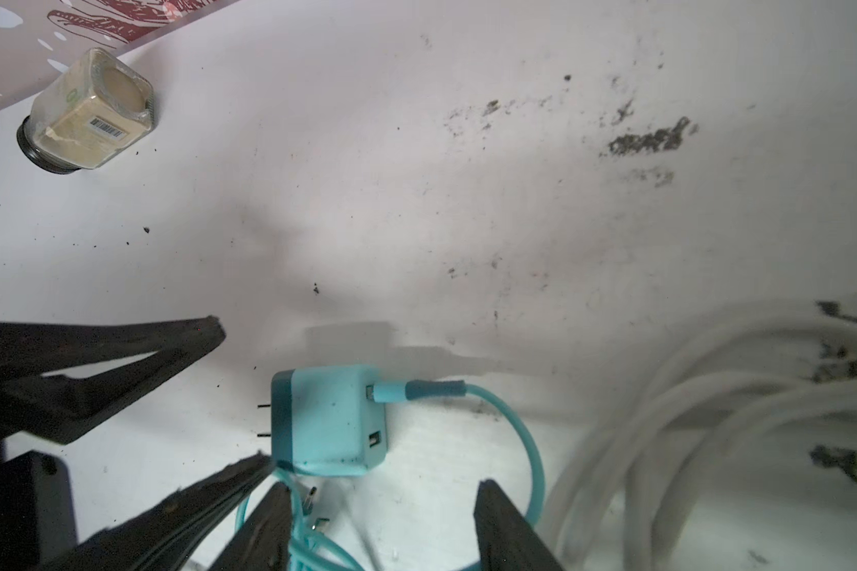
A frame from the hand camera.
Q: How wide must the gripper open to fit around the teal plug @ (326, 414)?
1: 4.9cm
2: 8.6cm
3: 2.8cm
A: 1
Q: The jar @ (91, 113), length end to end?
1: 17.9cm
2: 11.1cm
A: 2
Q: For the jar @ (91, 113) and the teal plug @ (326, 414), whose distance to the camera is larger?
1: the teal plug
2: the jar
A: 2
